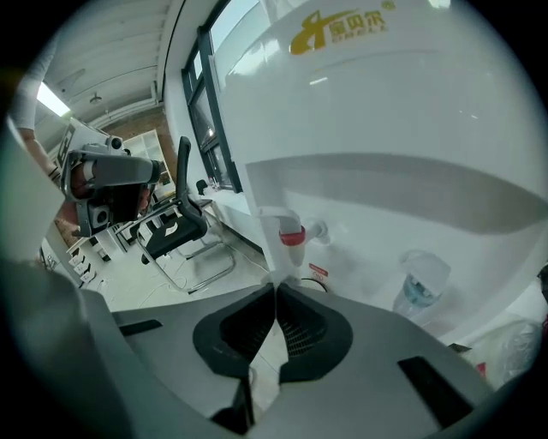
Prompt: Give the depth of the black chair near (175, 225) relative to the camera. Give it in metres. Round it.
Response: Approximately 0.81 metres.

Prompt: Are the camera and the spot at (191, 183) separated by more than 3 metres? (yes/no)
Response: No

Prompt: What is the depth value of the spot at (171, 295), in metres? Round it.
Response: 0.78 metres.

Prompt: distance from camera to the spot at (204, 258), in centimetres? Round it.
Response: It's roughly 112 centimetres from the lens.

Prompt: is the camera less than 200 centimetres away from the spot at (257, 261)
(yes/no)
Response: Yes

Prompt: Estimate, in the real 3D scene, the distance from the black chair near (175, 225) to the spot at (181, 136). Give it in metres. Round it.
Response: roughly 0.60 metres

